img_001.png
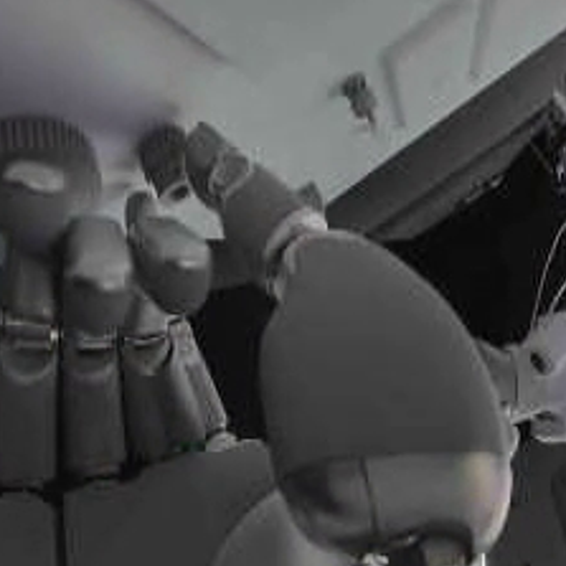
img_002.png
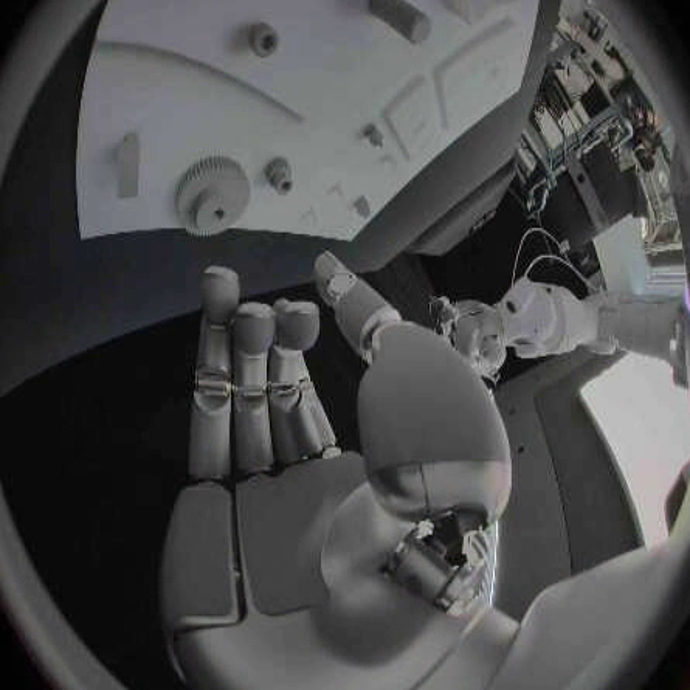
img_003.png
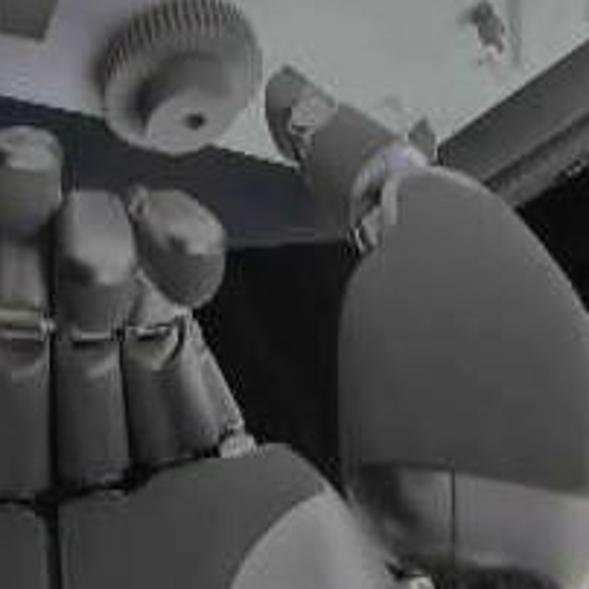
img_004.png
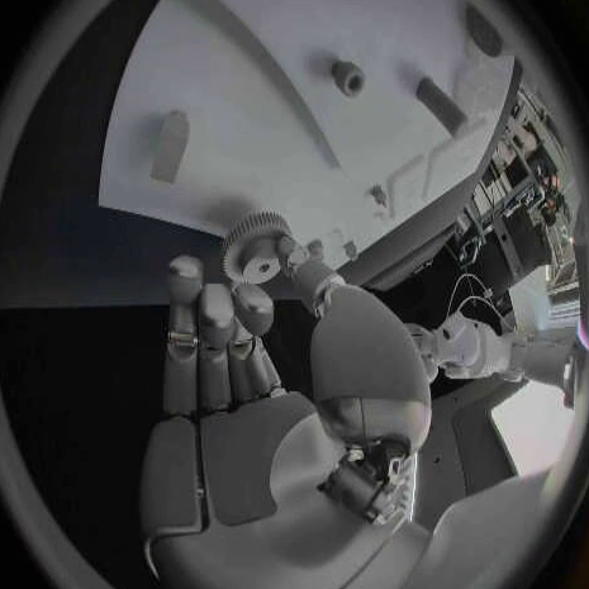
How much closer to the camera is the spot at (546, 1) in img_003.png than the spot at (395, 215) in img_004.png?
3.1 in.
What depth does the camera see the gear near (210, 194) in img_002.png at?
4.5 in.
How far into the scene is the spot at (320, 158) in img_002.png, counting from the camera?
6.6 in.
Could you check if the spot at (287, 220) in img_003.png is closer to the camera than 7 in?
No.
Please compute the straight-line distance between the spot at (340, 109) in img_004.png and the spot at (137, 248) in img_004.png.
6.9 in.
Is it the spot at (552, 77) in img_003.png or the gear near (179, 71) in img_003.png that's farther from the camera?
The spot at (552, 77) in img_003.png.
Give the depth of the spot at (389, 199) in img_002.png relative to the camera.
13.2 in.
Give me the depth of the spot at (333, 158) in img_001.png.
9.7 in.
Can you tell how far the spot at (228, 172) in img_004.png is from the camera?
3.9 in.
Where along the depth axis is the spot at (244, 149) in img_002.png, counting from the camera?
4.6 in.
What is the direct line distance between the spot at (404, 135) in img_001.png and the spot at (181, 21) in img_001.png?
10.1 in.
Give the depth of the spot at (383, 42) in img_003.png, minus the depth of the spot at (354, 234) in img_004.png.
-3.8 in.
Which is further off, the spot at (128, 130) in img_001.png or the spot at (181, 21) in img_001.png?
The spot at (128, 130) in img_001.png.
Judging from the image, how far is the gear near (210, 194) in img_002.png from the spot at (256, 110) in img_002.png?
2.2 in.
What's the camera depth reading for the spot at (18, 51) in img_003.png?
3.5 in.
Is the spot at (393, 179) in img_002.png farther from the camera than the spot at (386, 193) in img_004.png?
Yes.
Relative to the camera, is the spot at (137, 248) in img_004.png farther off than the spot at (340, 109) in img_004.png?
Yes.
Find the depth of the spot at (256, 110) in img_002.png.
3.8 in.
